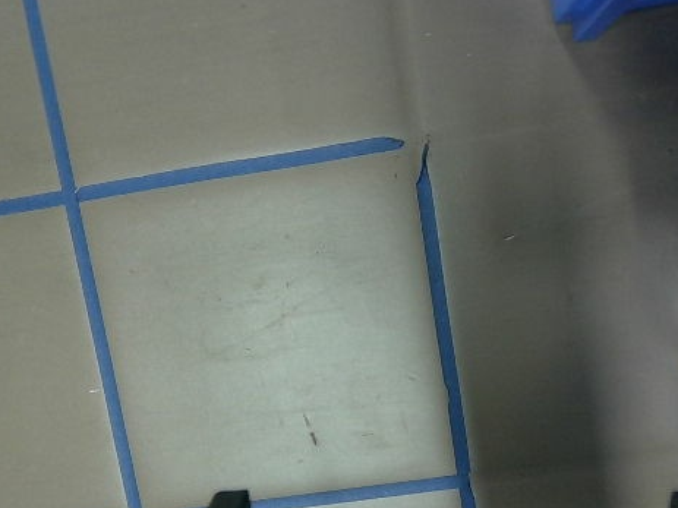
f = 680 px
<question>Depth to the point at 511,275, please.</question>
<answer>Roughly 0.441 m.</answer>
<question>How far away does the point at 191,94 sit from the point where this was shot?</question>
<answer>Depth: 0.462 m.</answer>
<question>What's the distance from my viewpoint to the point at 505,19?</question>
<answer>0.431 m, roughly.</answer>
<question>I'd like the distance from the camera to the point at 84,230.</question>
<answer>0.479 m or so.</answer>
